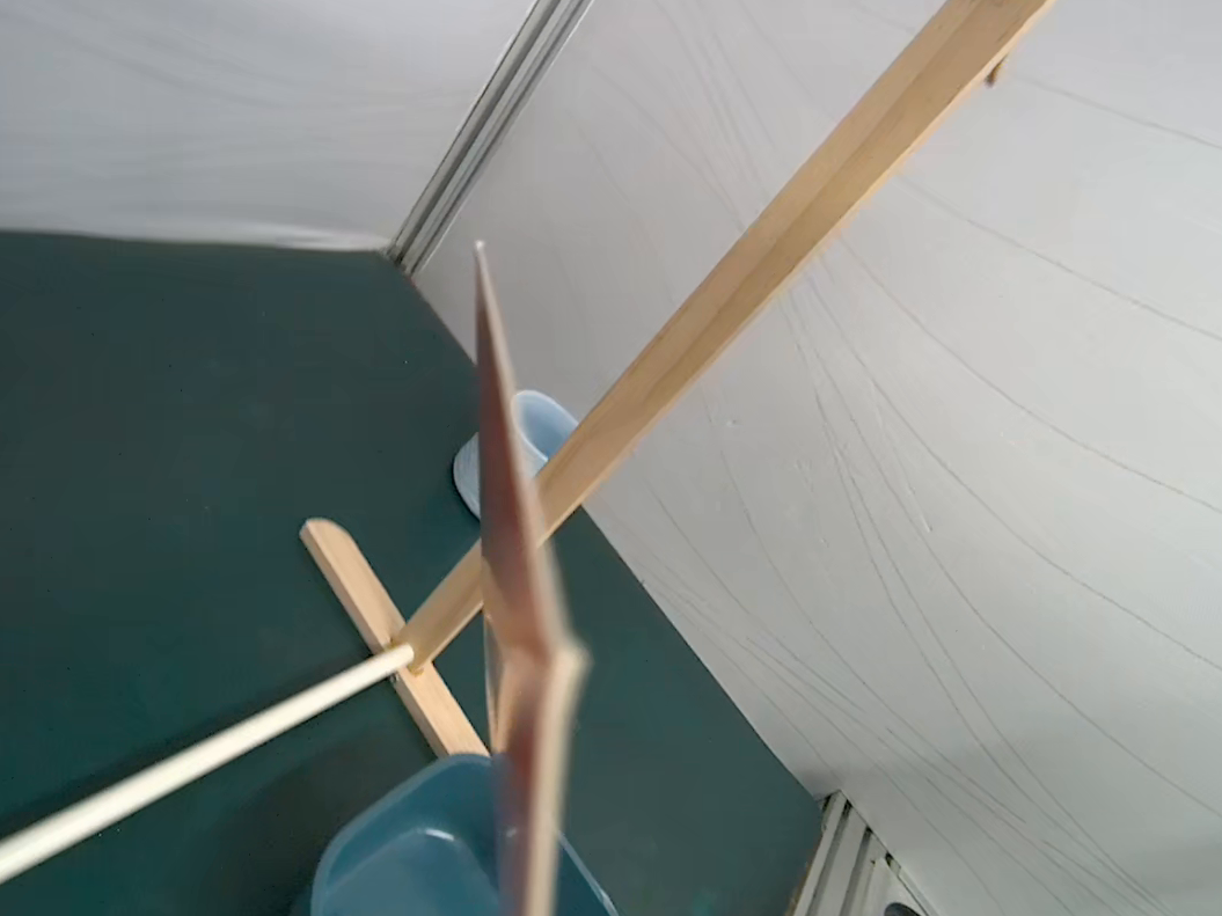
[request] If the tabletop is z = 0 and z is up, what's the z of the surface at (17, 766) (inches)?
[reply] 0.0 inches
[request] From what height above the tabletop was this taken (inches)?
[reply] 15.5 inches
